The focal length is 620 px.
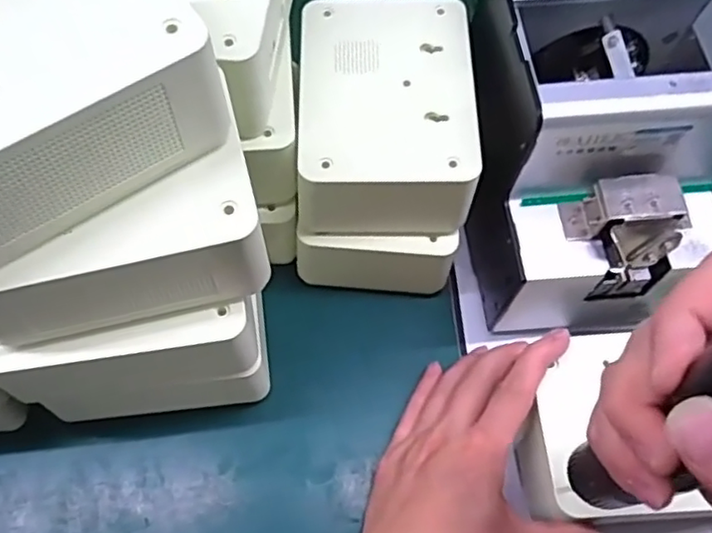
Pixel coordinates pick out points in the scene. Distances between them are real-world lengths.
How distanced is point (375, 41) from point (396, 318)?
0.18 m

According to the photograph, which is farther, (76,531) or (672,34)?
(672,34)

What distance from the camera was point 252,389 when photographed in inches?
14.39

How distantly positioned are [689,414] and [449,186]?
0.687 feet

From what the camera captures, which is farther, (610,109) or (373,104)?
(373,104)

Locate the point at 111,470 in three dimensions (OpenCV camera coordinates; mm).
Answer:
(-156, 130, 368)

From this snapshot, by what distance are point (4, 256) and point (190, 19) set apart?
11.9cm

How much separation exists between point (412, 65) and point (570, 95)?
97 mm

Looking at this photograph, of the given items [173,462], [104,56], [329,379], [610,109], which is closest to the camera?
[104,56]

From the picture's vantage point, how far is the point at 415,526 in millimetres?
308

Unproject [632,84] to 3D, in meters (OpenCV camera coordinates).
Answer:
(0.139, -0.089, 0.343)

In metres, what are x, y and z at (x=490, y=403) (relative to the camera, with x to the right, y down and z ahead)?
(0.075, 0.078, 0.347)

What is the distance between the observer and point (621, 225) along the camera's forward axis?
0.36 meters

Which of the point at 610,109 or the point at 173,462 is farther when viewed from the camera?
the point at 173,462

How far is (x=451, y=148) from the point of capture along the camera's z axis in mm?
363

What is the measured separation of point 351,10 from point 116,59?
8.36 inches

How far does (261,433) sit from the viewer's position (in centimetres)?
39.3

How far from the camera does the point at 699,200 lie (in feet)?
1.29

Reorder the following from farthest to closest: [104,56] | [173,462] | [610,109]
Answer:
[173,462]
[610,109]
[104,56]

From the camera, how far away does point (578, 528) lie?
33.9 centimetres

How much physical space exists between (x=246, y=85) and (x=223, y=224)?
9.3cm

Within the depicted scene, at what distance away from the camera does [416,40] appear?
1.312 ft

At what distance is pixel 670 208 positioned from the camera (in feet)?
1.19
